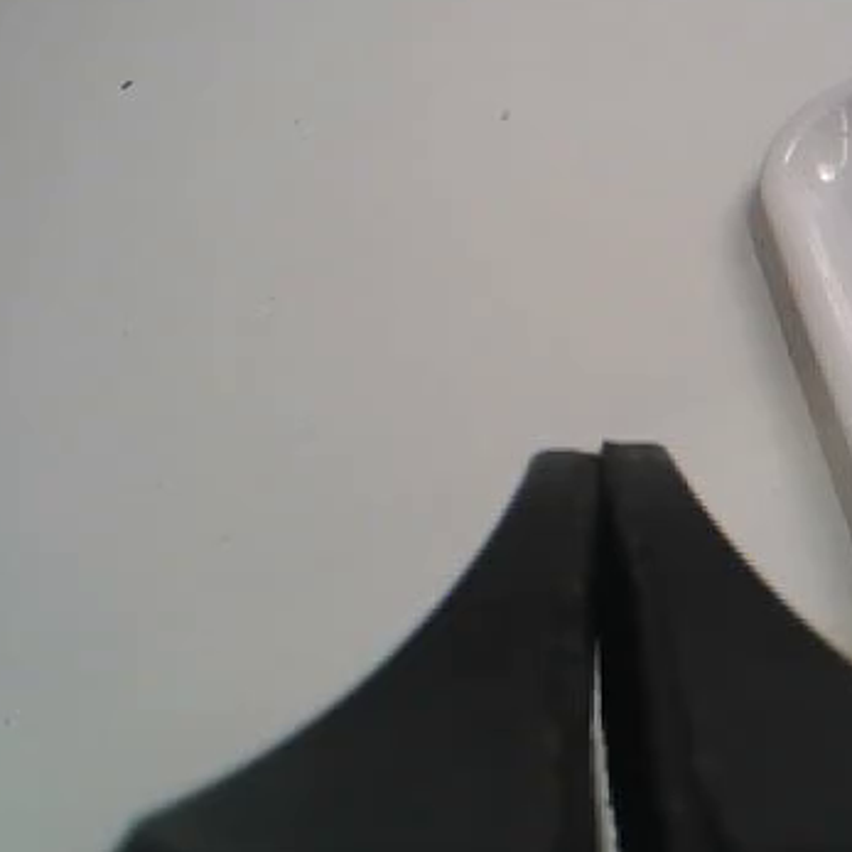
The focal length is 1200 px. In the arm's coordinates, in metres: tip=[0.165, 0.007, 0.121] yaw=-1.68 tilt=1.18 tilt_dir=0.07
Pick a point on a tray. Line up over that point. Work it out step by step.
Tray: pixel (799, 170)
Going straight down, the gripper lands: below the picture
Gap right in the picture: about 0.008 m
Gap up in the picture: about 0.209 m
Picture right, in the arm's axes = (cos(yaw), sin(yaw)) = (cos(-1.68), sin(-1.68)) = (-0.109, -0.994)
Picture up, in the arm's axes = (-sin(yaw), cos(yaw)) = (0.994, -0.109)
Move = gap right * picture right + gap up * picture up = 0.008 * (-0.109, -0.994) + 0.209 * (0.994, -0.109) = (0.207, -0.031) m
Goal = tip + move = (0.165, 0.007) + (0.207, -0.031) = (0.372, -0.024) m
Distance to move = sqrt(0.207^2 + (-0.031)^2) = 0.209 m
Lined up before the move (within 0.02 m)? 0.209 >= 0.02, so no
